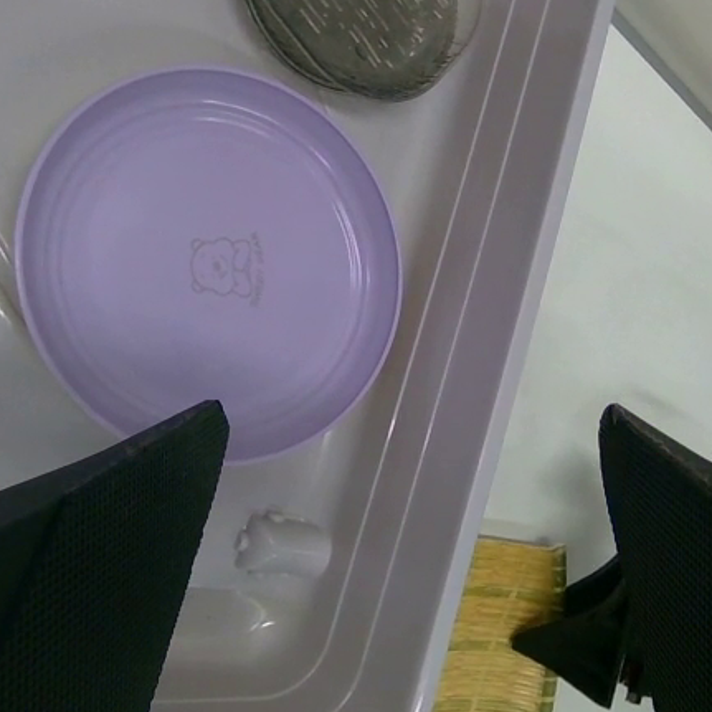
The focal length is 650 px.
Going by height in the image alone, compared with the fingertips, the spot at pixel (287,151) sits higher.
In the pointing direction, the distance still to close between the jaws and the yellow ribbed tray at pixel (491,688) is 2.5 centimeters.
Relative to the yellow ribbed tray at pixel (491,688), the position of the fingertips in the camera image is higher.
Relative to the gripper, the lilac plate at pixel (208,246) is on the left.
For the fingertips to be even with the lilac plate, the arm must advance 17.3 centimeters.
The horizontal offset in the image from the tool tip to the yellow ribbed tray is 4.9 centimeters right.
